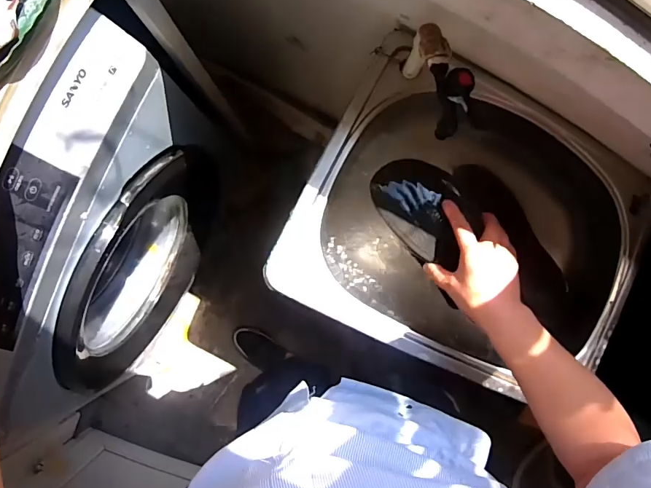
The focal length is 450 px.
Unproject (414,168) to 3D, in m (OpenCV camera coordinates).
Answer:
(0.109, -0.093, 0.540)

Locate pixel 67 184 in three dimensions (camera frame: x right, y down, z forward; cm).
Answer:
(-29.0, -6.2, 44.0)

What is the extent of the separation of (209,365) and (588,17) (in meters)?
1.278

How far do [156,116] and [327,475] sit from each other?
0.484 m

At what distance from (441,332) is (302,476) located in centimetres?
39.9

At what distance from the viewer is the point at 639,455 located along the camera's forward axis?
27.3 cm

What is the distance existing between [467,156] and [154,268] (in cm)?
64.0

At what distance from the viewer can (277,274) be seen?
569 millimetres

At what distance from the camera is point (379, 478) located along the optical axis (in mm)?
291

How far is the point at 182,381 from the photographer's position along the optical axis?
4.261 ft

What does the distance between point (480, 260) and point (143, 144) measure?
17.82 inches

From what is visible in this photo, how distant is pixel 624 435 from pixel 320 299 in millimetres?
389

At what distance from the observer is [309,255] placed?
0.571 m

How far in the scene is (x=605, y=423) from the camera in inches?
13.39

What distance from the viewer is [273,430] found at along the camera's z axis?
358 millimetres

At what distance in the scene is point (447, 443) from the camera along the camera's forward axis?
1.384ft

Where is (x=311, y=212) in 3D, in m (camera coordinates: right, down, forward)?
(-0.018, -0.040, 0.567)

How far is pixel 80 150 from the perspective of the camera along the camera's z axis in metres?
0.435
